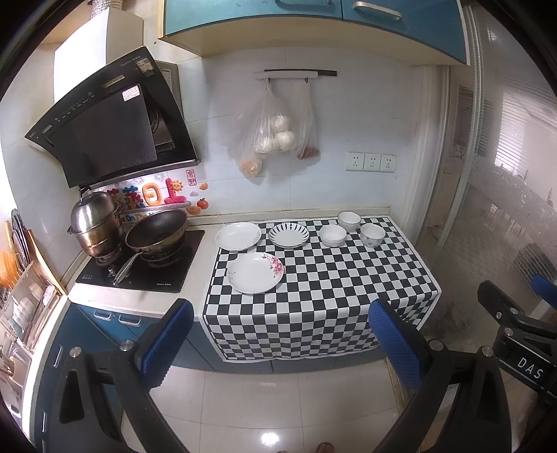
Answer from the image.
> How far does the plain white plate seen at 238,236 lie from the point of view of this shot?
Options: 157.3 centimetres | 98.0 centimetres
98.0 centimetres
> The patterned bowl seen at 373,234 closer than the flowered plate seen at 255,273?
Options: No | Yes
No
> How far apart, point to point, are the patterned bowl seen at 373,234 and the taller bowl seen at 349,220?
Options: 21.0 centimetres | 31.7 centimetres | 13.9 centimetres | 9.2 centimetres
13.9 centimetres
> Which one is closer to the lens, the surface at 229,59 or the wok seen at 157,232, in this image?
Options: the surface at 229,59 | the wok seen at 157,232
the surface at 229,59
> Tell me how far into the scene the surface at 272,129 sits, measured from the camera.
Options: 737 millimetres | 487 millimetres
737 millimetres
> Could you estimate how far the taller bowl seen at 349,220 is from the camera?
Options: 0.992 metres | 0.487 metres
0.992 metres
